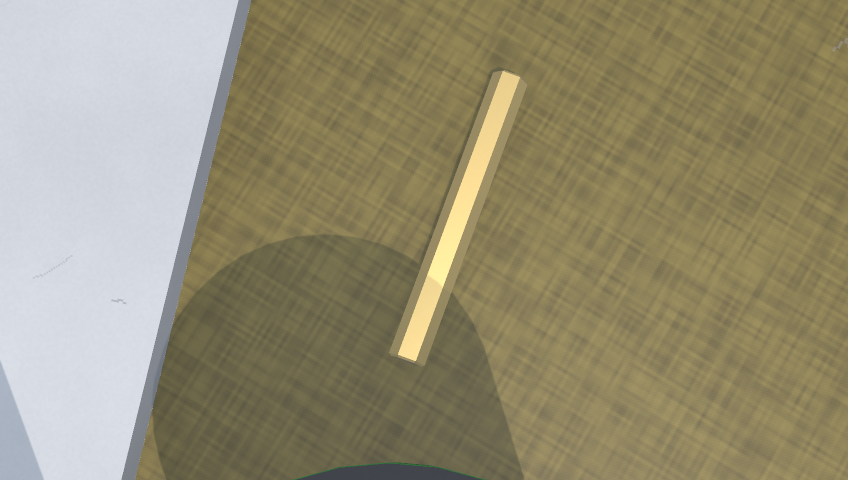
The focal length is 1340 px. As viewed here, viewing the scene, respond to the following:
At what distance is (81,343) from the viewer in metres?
0.263

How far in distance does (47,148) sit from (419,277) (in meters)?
0.079

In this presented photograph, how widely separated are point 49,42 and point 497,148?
3.71 inches

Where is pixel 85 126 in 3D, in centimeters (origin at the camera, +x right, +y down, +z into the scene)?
(-6.8, -2.3, 27.0)

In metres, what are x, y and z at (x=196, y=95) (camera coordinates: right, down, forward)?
(-0.046, -0.029, 0.271)

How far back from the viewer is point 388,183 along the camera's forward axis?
282mm

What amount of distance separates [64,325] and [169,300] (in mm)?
21

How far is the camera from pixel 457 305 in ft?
0.911

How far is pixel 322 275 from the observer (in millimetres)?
279

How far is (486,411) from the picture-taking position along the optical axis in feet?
0.900

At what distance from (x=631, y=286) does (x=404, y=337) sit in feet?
0.161

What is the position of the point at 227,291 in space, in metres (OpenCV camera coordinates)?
(-0.041, 0.011, 0.278)

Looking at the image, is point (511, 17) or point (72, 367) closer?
point (72, 367)

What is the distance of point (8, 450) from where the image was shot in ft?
0.850

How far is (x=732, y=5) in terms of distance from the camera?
11.38 inches

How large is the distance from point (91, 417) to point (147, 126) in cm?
5.9

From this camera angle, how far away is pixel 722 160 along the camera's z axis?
283 millimetres

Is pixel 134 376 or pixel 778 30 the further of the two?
pixel 778 30

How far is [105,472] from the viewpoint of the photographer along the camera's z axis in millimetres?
259

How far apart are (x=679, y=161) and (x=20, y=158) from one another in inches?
5.35
